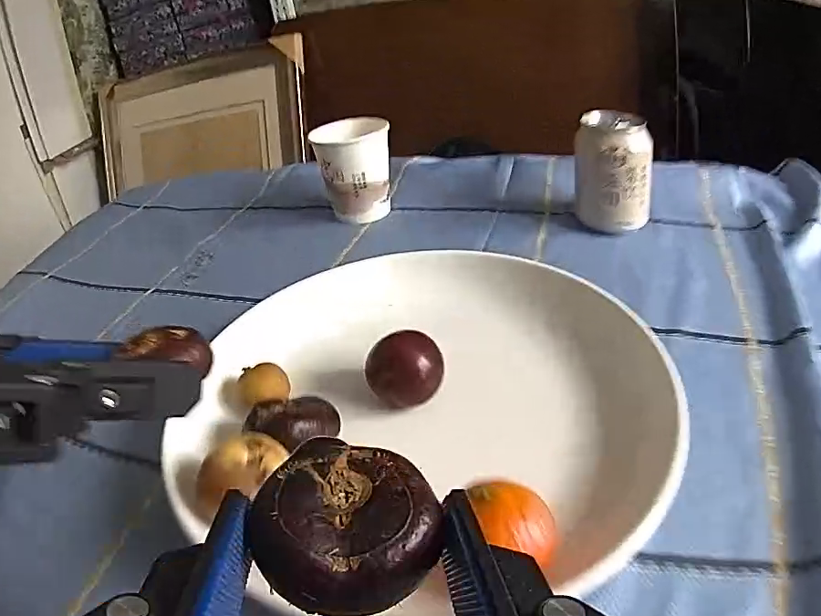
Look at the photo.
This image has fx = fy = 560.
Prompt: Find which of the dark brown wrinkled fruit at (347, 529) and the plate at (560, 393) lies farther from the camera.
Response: plate

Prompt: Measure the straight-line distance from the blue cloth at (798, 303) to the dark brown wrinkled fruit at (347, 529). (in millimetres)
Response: 363

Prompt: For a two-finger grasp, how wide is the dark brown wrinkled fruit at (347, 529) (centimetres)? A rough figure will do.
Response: 4

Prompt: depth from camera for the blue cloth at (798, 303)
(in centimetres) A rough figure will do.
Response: 29

